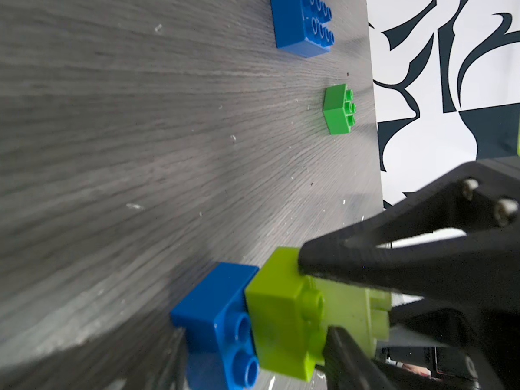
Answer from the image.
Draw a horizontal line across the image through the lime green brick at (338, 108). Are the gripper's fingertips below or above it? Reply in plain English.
The gripper's fingertips appear below the lime green brick at (338, 108) in the image.

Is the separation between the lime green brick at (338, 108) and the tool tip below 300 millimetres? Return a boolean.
True

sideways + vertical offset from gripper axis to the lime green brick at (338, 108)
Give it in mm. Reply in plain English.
Go 80 millimetres to the right and 25 millimetres up.

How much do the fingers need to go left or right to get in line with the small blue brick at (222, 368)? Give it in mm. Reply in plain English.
About 8 millimetres to the left.

